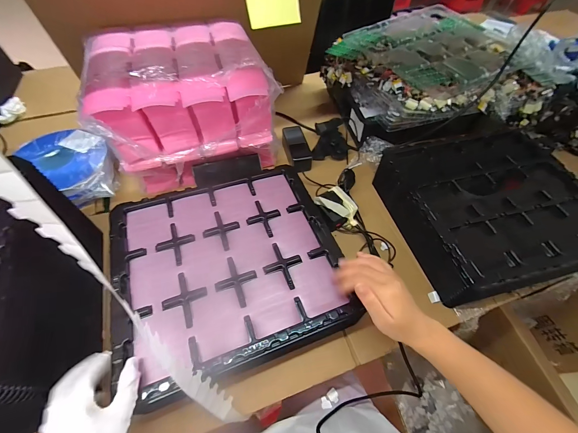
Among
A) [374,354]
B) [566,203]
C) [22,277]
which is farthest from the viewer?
[566,203]

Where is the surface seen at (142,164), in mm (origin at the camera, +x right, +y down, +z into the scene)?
(-302, -107, 551)

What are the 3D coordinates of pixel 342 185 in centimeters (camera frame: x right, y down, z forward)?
(12.4, -7.3, 61.9)

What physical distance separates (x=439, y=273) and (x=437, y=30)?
65.9 cm

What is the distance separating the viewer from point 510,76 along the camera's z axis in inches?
25.78

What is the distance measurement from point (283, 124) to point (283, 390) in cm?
65.1

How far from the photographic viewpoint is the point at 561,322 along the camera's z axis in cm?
96.4

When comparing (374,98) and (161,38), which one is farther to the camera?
(374,98)

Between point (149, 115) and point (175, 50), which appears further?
point (175, 50)

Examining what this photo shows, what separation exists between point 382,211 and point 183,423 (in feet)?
1.772

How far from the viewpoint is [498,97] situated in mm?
643

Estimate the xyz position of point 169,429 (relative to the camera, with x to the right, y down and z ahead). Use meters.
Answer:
(-0.173, 0.309, 0.394)

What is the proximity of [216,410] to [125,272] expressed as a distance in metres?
0.252

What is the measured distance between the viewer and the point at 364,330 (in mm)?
482

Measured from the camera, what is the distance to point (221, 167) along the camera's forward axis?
2.319ft

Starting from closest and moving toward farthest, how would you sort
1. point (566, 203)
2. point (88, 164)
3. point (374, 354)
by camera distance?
point (374, 354)
point (566, 203)
point (88, 164)

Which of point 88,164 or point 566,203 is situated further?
point 88,164

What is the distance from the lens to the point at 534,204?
1.718 ft

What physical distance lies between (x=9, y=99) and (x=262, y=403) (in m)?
1.066

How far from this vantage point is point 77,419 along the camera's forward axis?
29.9 cm

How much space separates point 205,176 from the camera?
704 mm

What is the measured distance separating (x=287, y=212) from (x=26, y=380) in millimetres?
455

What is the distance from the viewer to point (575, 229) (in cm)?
49.6
